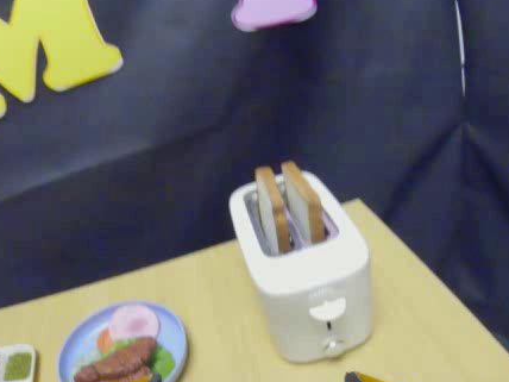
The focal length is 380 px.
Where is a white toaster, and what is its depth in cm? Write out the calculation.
Position in the image: (312, 280)
Edge pixels: (253, 283), (365, 243)
Span in the image = sqrt((365 - 253)^2 + (283 - 243)^2) = 119 px
Actual span: about 11.6 cm
Depth = focal length * actual span / span in the image = 380 * 11.6 / 119 = 37.0 cm
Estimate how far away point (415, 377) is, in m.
0.38
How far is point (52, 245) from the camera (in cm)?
70.5
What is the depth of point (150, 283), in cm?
61.6
